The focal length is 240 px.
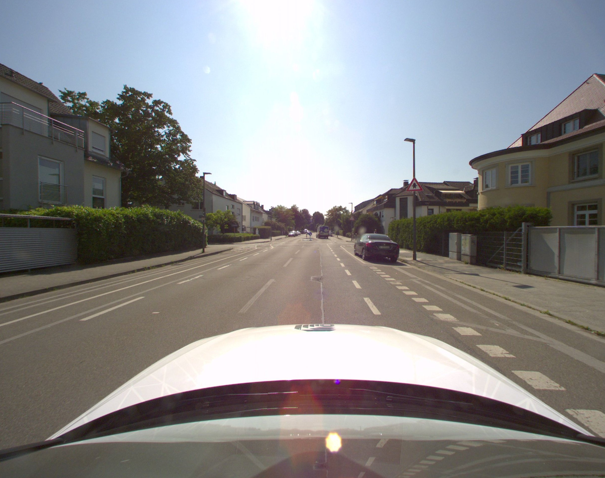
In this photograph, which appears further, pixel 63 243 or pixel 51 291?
pixel 63 243

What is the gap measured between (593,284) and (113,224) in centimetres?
1844

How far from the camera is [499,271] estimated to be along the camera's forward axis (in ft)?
30.4

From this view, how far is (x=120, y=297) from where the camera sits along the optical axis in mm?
5844

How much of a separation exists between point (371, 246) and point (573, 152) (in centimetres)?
1483

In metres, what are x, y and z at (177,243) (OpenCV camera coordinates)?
(-9.05, 0.27, 18.01)

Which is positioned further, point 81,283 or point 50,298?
point 81,283

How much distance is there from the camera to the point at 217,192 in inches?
1750

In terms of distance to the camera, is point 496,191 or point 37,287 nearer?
point 37,287

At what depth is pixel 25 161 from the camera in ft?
39.2

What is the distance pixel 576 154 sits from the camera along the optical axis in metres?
14.4

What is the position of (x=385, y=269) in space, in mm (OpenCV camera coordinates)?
(3244, 1176, 9314)

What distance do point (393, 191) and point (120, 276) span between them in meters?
44.2

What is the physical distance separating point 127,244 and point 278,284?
428 inches

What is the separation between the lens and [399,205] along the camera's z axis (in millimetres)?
42350

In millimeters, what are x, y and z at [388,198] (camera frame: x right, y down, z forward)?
(16179, -7565, 44737)

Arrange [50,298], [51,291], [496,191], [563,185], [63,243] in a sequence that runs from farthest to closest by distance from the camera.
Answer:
[496,191] > [563,185] > [63,243] > [51,291] > [50,298]

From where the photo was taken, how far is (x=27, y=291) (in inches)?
267

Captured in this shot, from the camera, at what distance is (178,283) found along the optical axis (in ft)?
24.1

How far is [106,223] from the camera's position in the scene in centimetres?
1173

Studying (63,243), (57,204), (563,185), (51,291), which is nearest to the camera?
(51,291)

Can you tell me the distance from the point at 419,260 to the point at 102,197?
2135 cm

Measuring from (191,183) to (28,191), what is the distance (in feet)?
50.6
